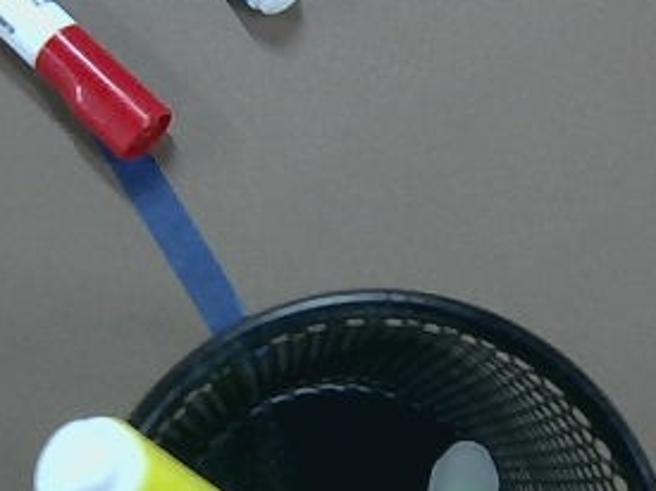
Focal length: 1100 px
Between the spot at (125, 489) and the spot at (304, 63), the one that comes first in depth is the spot at (125, 489).
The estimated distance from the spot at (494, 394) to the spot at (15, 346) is 12.0 centimeters.
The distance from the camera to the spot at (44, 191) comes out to 26.6 centimeters.
